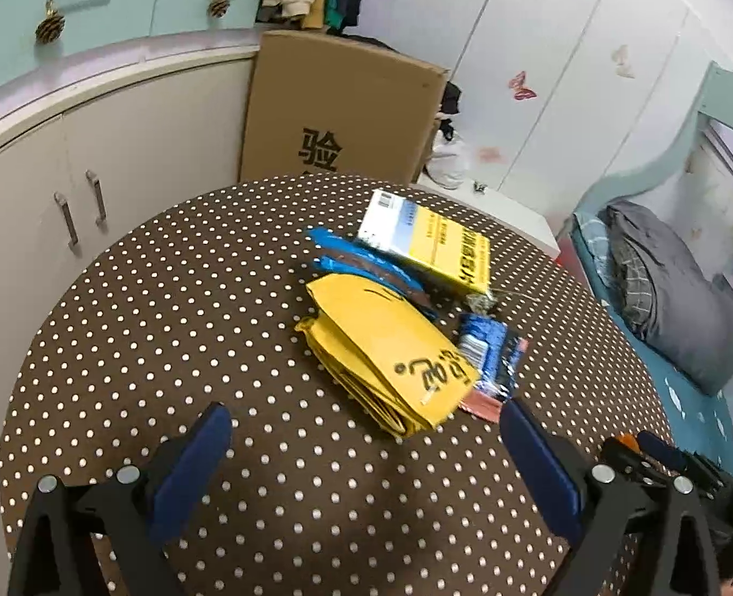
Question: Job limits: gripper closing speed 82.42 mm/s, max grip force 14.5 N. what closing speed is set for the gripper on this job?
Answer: The gripper closing speed is set to 82.42 mm/s.

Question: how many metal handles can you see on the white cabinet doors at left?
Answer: There are two metal handles on the white cabinet doors.

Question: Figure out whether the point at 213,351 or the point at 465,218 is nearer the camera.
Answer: the point at 213,351

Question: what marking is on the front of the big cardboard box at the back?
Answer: It has a large black printed Chinese character on it.

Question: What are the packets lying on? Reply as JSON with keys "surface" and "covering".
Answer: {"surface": "round table", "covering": "brown cloth with white polka dots"}

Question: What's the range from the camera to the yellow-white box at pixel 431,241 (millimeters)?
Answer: 218 mm

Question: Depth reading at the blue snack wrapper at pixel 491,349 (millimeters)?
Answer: 205 mm

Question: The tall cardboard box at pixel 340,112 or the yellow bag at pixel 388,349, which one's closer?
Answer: the yellow bag

